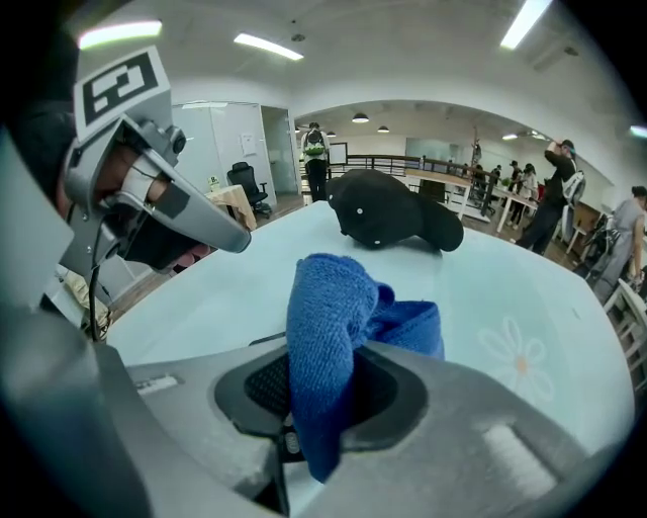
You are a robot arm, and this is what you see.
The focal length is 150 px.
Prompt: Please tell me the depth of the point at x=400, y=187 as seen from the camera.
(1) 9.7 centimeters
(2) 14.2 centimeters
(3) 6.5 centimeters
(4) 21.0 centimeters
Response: 4

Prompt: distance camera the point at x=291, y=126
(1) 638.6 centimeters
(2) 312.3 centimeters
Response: 2

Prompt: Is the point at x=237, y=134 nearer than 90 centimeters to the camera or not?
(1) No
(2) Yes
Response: 1

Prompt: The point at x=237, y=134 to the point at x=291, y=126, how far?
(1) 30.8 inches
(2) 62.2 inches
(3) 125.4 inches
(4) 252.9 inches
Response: 2

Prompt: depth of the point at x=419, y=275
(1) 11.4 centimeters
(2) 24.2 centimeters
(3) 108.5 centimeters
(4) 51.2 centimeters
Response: 2

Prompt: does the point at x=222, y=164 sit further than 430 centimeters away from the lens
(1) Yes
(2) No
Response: 2

